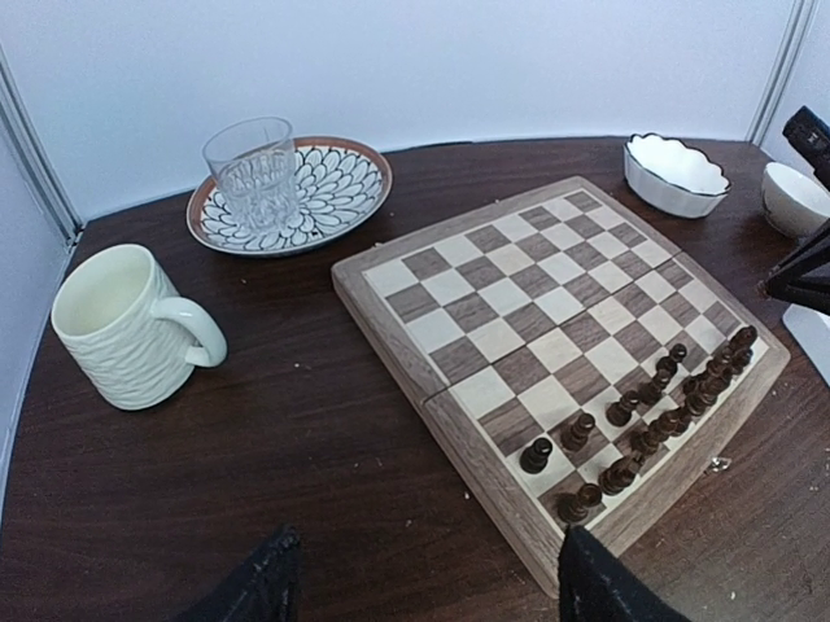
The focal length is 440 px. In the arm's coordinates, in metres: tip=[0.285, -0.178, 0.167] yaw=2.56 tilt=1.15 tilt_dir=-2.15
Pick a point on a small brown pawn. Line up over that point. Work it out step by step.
Small brown pawn: pixel (575, 504)
Going straight down, the gripper lands at: (425, 602)
Error right in the image ~ 0.080 m
Error up in the image ~ 0.047 m
Image right, in the arm's axes = (cos(yaw), sin(yaw)) = (cos(2.56), sin(2.56)) = (-0.836, 0.549)
Image up, in the arm's axes = (-sin(yaw), cos(yaw)) = (-0.549, -0.836)
Move = error right * image right + error up * image up = 0.080 * (-0.836, 0.549) + 0.047 * (-0.549, -0.836) = (-0.093, 0.005) m
Target = tip + move = (0.285, -0.178) + (-0.093, 0.005) = (0.192, -0.173) m
Length of the move = sqrt((-0.093)**2 + 0.005**2) = 0.093 m
Lined up to begin with (within 0.02 m)? 0.093 >= 0.02, so no
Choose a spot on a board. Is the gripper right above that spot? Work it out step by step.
Board: pixel (520, 311)
Going straight down, the gripper lands at: (425, 602)
Error right in the image ~ 0.066 m
Error up in the image ~ 0.192 m
Image right, in the arm's axes = (cos(yaw), sin(yaw)) = (cos(2.56), sin(2.56)) = (-0.836, 0.549)
Image up, in the arm's axes = (-sin(yaw), cos(yaw)) = (-0.549, -0.836)
Move = error right * image right + error up * image up = 0.066 * (-0.836, 0.549) + 0.192 * (-0.549, -0.836) = (-0.161, -0.124) m
Target = tip + move = (0.285, -0.178) + (-0.161, -0.124) = (0.124, -0.302) m
Length of the move = sqrt((-0.161)**2 + (-0.124)**2) = 0.203 m
Lined up (within 0.02 m)? 0.203 >= 0.02, so no
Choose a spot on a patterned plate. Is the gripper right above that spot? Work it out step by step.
Patterned plate: pixel (344, 178)
Going straight down, the gripper lands at: (425, 602)
Error right in the image ~ -0.092 m
Error up in the image ~ 0.388 m
Image right, in the arm's axes = (cos(yaw), sin(yaw)) = (cos(2.56), sin(2.56)) = (-0.836, 0.549)
Image up, in the arm's axes = (-sin(yaw), cos(yaw)) = (-0.549, -0.836)
Move = error right * image right + error up * image up = -0.092 * (-0.836, 0.549) + 0.388 * (-0.549, -0.836) = (-0.136, -0.375) m
Target = tip + move = (0.285, -0.178) + (-0.136, -0.375) = (0.149, -0.553) m
Length of the move = sqrt((-0.136)**2 + (-0.375)**2) = 0.399 m
Lined up (within 0.02 m)? 0.399 >= 0.02, so no
